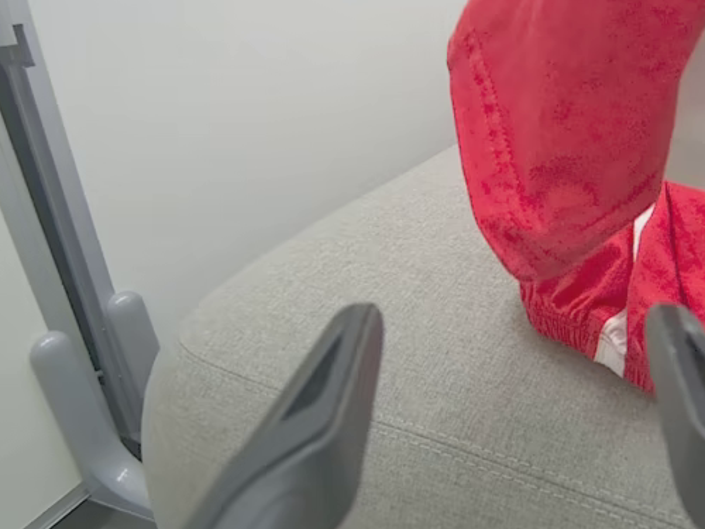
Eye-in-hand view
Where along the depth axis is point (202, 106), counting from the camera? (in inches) 31.7 inches.
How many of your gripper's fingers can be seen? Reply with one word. Two
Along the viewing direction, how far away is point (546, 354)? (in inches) 13.9 inches.
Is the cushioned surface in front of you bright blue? No, it's grey.
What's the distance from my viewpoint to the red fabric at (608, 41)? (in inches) 7.0 inches.
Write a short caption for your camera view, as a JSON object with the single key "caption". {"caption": "Red fabric above and on a grey upholstered seat beside a pale wall"}
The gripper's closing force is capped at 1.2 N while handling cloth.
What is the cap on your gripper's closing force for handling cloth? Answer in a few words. 1.2 N
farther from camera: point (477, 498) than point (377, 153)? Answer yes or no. No.
